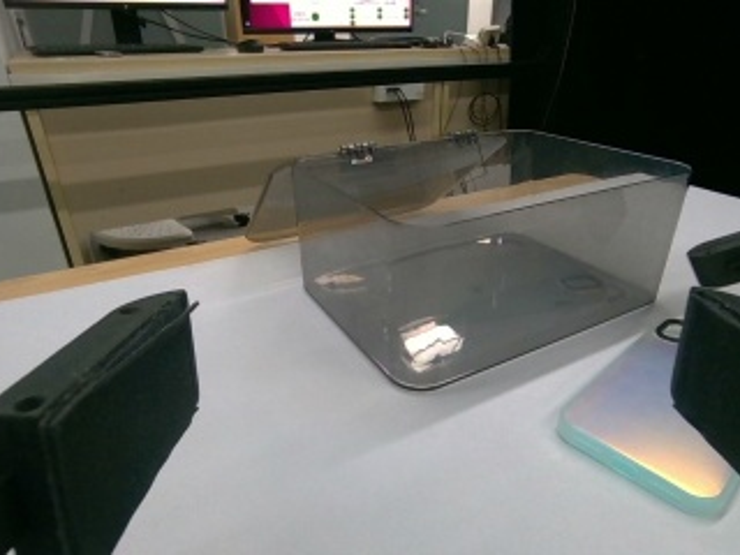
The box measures 0.25 meters across.
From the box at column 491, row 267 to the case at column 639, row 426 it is 0.11 meters.
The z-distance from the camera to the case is 0.24 meters.
